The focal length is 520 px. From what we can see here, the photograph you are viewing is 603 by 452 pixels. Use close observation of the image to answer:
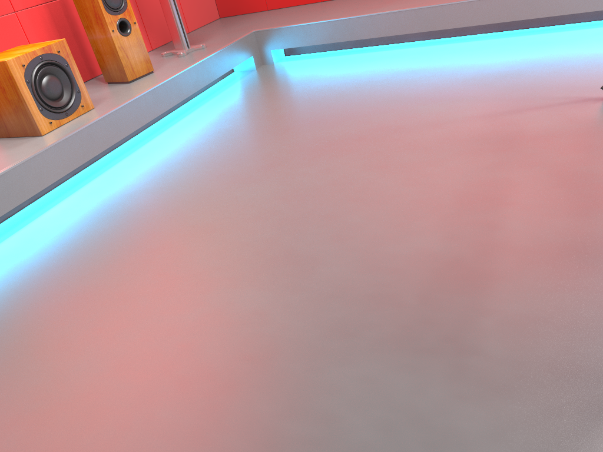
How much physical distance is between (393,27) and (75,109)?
2.00 m

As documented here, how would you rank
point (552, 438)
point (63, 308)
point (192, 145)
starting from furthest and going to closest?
1. point (192, 145)
2. point (63, 308)
3. point (552, 438)

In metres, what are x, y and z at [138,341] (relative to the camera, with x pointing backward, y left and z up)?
(-1.41, 0.44, -0.31)

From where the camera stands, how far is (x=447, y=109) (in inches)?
93.1

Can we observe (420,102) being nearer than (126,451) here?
No

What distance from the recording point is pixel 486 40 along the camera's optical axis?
10.5ft

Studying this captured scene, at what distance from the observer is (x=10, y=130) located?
2543mm

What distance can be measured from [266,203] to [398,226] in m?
0.55

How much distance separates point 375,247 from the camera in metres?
1.55

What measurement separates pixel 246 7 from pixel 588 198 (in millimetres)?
3752

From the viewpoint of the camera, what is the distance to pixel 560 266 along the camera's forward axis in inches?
51.6

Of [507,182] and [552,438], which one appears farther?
[507,182]

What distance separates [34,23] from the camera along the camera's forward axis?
308 centimetres

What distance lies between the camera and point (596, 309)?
1.17m

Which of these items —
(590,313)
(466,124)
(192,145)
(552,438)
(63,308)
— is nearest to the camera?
(552,438)

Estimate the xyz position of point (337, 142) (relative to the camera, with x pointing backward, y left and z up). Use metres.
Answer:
(-2.31, -0.16, 0.37)

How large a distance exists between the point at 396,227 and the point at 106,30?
7.30 ft

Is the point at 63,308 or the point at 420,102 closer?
the point at 63,308

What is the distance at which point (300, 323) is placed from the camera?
52.5 inches

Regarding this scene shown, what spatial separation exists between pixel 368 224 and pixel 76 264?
1038 millimetres

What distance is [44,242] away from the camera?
206 centimetres

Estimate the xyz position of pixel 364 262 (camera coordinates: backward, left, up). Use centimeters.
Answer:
(-150, -18, -10)

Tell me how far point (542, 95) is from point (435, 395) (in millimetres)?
1708
